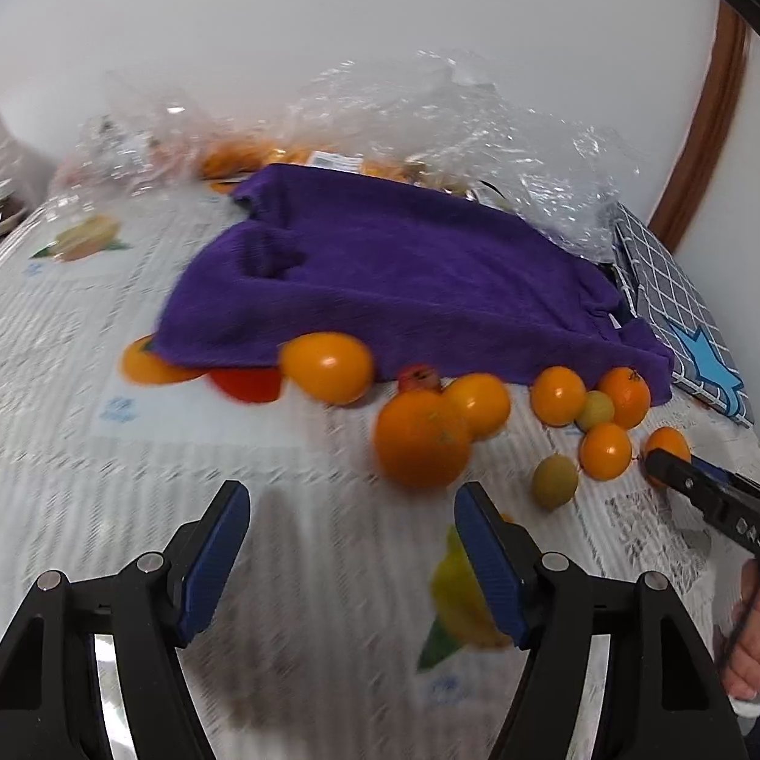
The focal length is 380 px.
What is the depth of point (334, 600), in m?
0.116
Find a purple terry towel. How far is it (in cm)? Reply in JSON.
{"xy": [448, 282], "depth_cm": 26.8}
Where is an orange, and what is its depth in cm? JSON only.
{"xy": [420, 436], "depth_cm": 13.9}
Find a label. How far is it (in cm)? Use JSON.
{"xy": [319, 158], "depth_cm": 35.3}
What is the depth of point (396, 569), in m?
0.129
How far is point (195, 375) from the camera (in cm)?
16.7
